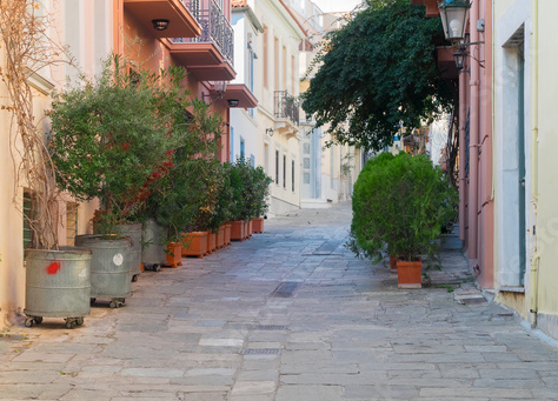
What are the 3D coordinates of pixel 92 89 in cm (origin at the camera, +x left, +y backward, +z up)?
(198, -1194, 117)

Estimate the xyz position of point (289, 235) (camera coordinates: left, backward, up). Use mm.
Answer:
(-217, -25931, -790)

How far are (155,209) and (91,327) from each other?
219 inches

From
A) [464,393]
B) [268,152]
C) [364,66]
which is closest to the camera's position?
[464,393]

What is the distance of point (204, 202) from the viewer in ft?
55.4

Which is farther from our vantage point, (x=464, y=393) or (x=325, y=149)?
(x=325, y=149)

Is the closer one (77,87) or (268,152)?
(77,87)

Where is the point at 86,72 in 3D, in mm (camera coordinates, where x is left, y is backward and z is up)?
(2403, -14035, 1601)

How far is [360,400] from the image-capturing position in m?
7.42

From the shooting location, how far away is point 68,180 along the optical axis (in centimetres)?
1163

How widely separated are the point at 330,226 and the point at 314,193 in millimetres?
18294

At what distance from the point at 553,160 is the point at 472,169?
19.1 feet

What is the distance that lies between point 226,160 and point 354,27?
8151mm

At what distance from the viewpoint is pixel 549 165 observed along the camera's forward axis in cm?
984

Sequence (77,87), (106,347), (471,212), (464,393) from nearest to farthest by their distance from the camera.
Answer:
1. (464,393)
2. (106,347)
3. (77,87)
4. (471,212)

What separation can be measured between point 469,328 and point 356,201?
4881 millimetres

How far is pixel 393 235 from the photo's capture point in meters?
14.7

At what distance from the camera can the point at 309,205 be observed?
46.7 metres

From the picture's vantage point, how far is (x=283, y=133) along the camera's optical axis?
40.2m

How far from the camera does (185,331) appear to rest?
10710 millimetres

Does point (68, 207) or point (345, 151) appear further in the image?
point (345, 151)

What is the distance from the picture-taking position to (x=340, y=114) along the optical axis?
21.1m

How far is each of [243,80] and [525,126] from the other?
2065cm
